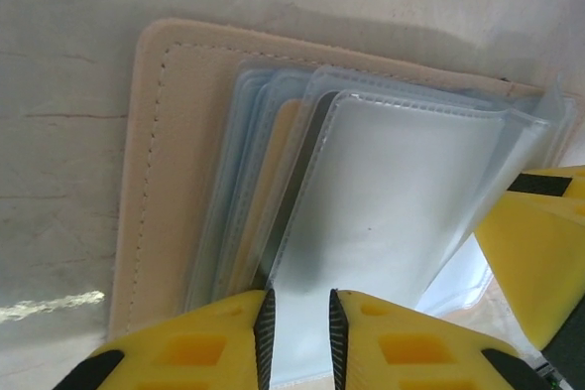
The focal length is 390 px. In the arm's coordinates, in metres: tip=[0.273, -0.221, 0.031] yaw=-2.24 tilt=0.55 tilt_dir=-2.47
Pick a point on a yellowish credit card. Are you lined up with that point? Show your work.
Yellowish credit card: at (268, 191)
Where the gripper would land: (287, 289)
Offset right in the picture ~ -0.002 m
Offset up in the picture ~ 0.030 m
Picture right, in the arm's axes = (cos(yaw), sin(yaw)) = (cos(-2.24), sin(-2.24)) = (-0.620, -0.784)
Picture up, in the arm's axes = (-sin(yaw), cos(yaw)) = (0.784, -0.620)
Move = offset right * picture right + offset up * picture up = -0.002 * (-0.620, -0.784) + 0.030 * (0.784, -0.620) = (0.025, -0.017) m
Goal = tip + move = (0.273, -0.221) + (0.025, -0.017) = (0.298, -0.238) m
Distance to move = sqrt(0.025**2 + (-0.017)**2) = 0.030 m
Lined up (within 0.02 m)? 0.030 >= 0.02, so no
